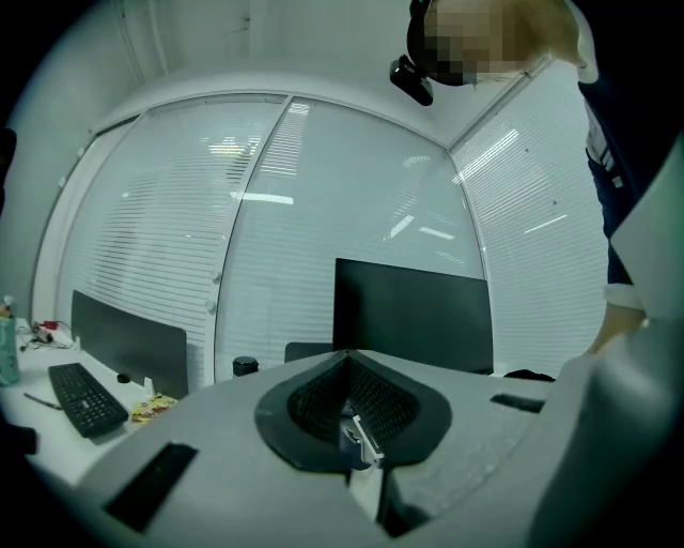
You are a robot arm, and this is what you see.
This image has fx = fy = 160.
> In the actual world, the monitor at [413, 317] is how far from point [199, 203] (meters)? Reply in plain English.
I get 0.816 meters.
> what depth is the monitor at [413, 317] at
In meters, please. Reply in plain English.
About 0.379 meters from the camera.
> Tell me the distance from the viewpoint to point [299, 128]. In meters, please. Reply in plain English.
Looks like 0.662 meters.
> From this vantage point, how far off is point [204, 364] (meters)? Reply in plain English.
Looks like 0.362 meters.
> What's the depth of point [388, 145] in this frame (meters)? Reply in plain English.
Close to 0.806 meters.
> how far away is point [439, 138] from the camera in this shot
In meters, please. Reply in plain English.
I'd estimate 0.978 meters.
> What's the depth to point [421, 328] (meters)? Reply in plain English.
Close to 0.378 meters.
